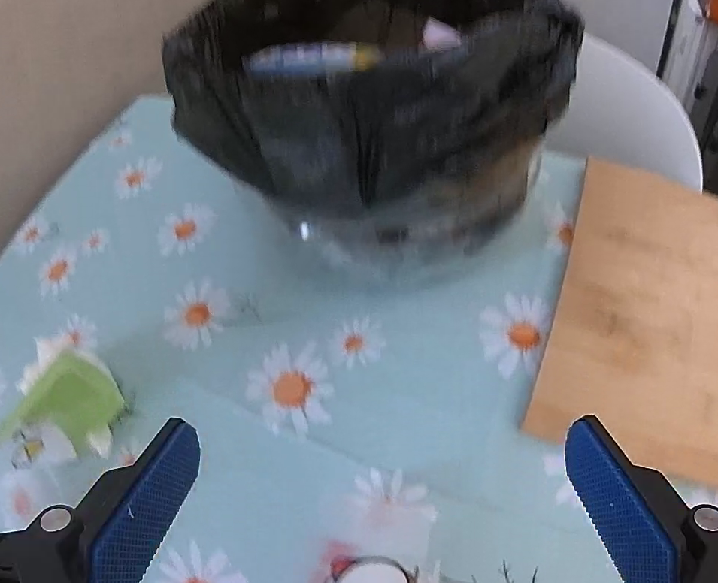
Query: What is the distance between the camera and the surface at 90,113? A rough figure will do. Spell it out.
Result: Fifty-five centimetres
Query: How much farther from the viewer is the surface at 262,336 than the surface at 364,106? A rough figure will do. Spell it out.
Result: Sixteen centimetres
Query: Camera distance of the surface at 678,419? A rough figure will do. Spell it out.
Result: Twenty-three centimetres
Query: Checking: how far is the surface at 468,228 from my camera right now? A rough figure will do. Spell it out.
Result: Twenty-eight centimetres
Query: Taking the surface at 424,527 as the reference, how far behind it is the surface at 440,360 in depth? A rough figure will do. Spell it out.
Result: Six centimetres
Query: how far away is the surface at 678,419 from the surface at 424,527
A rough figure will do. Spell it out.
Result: Seventeen centimetres
